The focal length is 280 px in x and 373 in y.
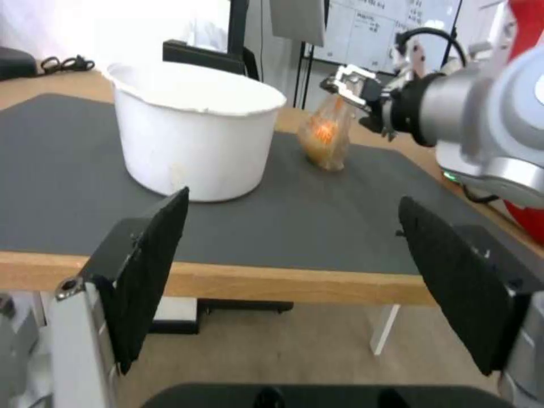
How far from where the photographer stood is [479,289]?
0.08 metres

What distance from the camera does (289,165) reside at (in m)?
0.50

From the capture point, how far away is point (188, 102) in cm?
46.3

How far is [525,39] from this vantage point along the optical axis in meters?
0.40

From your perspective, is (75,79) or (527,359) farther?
(75,79)

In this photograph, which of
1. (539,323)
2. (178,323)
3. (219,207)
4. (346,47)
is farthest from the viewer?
(346,47)

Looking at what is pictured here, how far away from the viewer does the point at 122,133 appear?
33.1 cm

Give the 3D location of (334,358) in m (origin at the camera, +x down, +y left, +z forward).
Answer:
(0.524, -0.287, 1.254)

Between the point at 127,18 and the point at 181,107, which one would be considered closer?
the point at 181,107

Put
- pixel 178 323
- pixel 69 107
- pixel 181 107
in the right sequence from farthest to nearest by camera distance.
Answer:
pixel 178 323, pixel 69 107, pixel 181 107

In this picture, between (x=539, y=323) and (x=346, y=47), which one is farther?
(x=346, y=47)

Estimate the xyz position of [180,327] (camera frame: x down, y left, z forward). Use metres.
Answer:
(0.401, 0.402, 1.202)

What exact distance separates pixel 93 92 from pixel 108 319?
676 mm

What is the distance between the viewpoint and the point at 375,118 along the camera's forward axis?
423 mm

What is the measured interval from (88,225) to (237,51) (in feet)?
2.56

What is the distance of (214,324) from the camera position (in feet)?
4.18

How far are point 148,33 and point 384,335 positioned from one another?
4.265 feet

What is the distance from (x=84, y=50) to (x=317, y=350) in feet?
4.03

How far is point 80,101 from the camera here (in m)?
0.54

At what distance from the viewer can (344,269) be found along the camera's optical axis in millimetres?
312

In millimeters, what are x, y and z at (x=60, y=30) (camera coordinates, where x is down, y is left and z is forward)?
(-366, 587, 751)

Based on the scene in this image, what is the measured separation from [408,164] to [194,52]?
0.56m

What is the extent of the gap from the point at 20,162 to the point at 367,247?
442 mm
